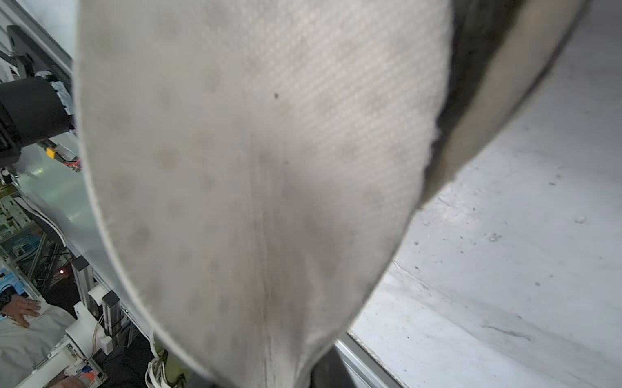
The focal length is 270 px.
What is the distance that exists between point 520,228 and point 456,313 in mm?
64

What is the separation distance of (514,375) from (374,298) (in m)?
0.080

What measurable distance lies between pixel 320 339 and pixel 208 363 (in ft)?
0.102

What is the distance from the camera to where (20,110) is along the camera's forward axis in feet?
0.779

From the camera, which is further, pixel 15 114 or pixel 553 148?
pixel 15 114

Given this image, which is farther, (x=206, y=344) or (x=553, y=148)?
(x=553, y=148)

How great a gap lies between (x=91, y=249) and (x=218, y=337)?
0.584 meters

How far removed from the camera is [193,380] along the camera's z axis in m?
0.067

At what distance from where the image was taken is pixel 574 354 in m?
0.160

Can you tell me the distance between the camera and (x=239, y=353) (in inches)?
3.03

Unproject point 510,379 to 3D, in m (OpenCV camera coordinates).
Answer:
(0.112, 0.099, 0.185)

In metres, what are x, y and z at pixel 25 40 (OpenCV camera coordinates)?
(-0.326, -0.164, 0.257)

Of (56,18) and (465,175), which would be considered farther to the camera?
(56,18)

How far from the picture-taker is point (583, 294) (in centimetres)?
14.5

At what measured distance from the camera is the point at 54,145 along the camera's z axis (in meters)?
0.344

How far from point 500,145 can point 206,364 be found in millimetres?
136

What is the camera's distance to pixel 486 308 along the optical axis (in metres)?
0.170

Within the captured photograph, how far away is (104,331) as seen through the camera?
64.9cm

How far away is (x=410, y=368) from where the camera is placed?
0.718 ft

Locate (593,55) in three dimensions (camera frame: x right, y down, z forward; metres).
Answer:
(0.093, -0.044, 0.106)

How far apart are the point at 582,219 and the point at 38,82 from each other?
445 mm

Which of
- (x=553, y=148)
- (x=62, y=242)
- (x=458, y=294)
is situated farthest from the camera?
(x=62, y=242)

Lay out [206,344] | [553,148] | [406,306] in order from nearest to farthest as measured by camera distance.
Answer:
1. [206,344]
2. [553,148]
3. [406,306]
